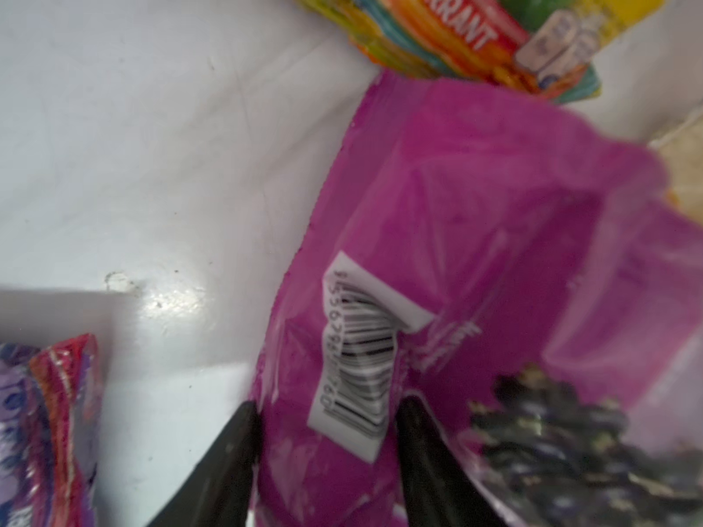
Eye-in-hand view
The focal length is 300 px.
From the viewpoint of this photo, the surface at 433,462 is 64 mm away.
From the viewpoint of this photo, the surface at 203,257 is 93 mm away.
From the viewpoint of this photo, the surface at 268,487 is 71 mm away.
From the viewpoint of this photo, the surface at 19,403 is 72 mm away.
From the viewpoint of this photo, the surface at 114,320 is 92 mm away.
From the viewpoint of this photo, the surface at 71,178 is 74 mm away.
